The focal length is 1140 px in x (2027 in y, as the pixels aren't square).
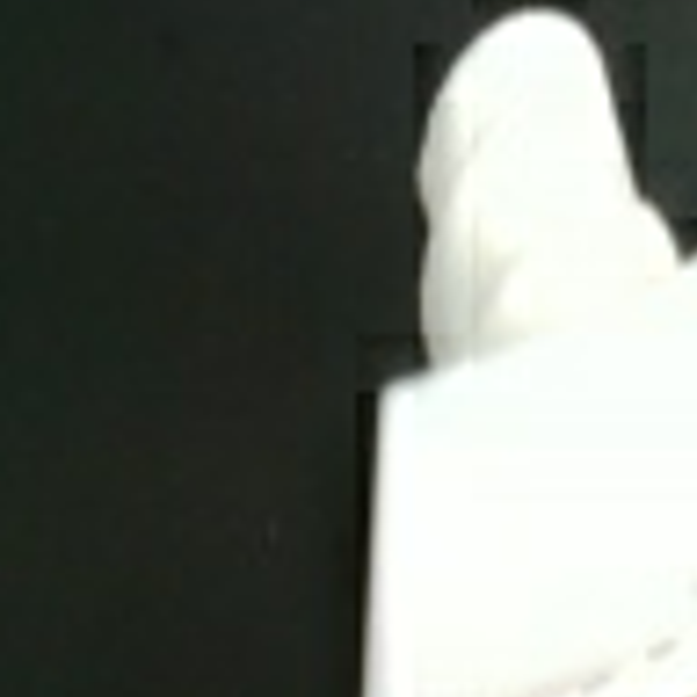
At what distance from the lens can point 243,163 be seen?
0.15 metres

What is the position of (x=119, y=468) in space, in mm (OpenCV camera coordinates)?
(-25, 8, 135)

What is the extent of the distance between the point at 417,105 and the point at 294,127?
16 millimetres

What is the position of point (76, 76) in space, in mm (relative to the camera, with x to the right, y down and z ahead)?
(-35, -20, 159)

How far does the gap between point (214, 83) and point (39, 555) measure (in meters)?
0.04

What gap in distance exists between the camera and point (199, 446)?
0.13 metres

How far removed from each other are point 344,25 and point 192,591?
50 mm

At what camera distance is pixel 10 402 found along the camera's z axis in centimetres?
14.1

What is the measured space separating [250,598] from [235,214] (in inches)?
1.26

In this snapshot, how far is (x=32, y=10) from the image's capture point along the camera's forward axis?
0.17 metres

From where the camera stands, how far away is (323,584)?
0.12 m

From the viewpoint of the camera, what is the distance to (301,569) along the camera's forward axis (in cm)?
12.6

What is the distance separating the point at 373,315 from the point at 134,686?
0.04 metres

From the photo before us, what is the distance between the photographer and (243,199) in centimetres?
14.7

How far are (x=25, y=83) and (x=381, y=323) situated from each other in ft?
0.18

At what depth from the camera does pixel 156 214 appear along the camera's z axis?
14.8cm

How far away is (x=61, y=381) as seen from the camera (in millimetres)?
141

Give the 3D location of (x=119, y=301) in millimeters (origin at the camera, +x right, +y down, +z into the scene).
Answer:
(-27, -3, 144)
